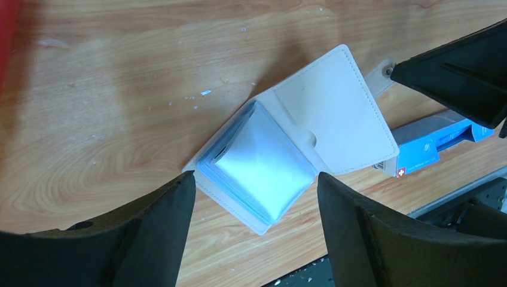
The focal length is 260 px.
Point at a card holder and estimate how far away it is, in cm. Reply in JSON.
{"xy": [317, 110], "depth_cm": 19.9}
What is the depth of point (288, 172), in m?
0.210
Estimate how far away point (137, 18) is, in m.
0.161
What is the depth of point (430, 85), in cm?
19.2
